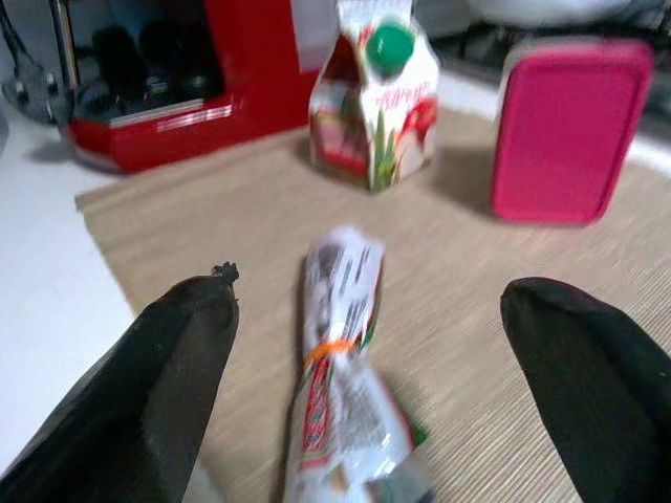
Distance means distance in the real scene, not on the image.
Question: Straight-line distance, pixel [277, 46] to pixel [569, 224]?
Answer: roughly 248 millimeters

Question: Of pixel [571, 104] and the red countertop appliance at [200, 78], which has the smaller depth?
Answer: pixel [571, 104]

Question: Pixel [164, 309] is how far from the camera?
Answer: roughly 76 millimeters

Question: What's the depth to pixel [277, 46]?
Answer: roughly 333 millimeters

